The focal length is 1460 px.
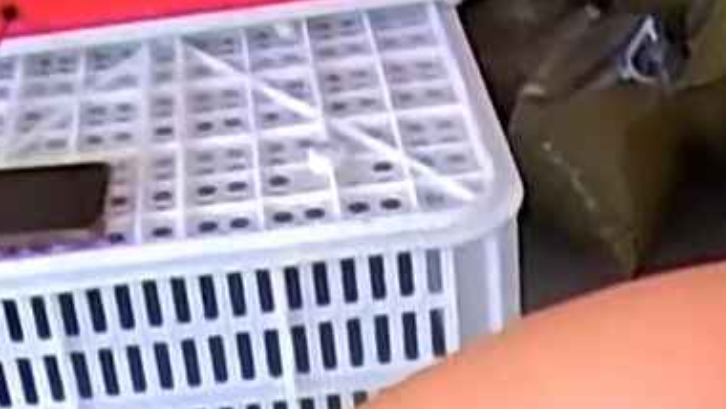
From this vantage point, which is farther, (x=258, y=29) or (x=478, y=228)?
(x=258, y=29)

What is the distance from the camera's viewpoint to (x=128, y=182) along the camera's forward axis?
2.886 ft

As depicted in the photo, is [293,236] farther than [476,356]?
Yes

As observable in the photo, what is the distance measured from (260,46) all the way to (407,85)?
0.133 meters

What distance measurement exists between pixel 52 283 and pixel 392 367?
0.206m

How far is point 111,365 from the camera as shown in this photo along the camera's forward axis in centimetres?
84.4

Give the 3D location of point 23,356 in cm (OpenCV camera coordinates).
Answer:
(-19.5, 8.8, 83.2)

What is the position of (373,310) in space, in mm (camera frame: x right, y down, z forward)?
(6, 60, 838)

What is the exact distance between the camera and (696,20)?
1.299 m

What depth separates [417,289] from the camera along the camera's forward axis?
2.734ft

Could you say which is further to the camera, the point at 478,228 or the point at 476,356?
the point at 478,228

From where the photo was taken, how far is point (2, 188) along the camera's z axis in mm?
879

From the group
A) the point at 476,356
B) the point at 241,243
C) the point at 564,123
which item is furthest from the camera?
the point at 564,123

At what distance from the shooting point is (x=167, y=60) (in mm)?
1040

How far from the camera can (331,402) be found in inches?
34.15

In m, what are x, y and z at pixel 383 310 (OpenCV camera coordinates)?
(0.011, 0.060, 0.839)

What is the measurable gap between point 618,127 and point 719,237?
0.489ft

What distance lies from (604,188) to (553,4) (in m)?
0.251

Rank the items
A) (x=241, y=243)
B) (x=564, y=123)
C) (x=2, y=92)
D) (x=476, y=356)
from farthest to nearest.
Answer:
(x=564, y=123), (x=2, y=92), (x=241, y=243), (x=476, y=356)

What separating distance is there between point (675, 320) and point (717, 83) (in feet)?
3.135

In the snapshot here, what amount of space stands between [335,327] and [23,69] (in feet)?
1.074

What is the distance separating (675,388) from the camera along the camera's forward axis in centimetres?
34.2

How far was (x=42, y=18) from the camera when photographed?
1.002 meters
